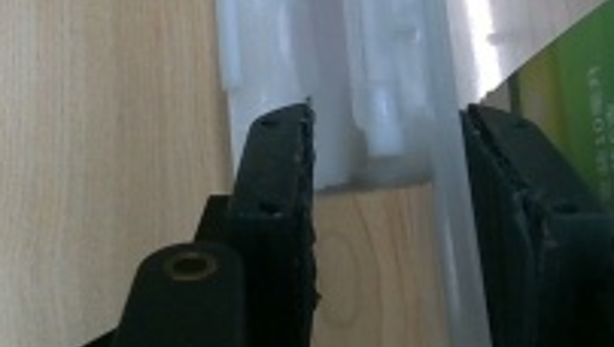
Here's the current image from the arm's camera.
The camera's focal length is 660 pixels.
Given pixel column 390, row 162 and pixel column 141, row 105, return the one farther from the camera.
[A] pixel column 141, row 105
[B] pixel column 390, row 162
[A] pixel column 141, row 105
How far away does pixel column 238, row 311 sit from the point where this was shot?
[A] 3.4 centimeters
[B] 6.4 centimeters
[B] 6.4 centimeters
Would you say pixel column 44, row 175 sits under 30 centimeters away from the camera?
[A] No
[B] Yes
[B] Yes
